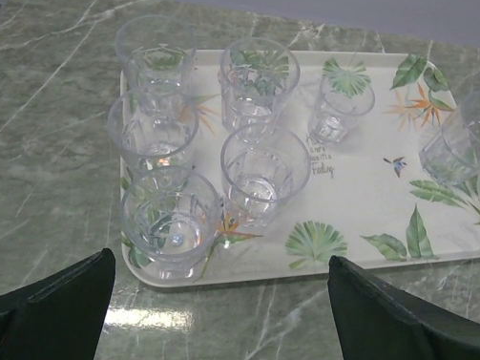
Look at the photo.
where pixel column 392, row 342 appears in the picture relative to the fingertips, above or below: below
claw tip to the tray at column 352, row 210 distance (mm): 323
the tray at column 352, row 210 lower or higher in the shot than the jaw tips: higher
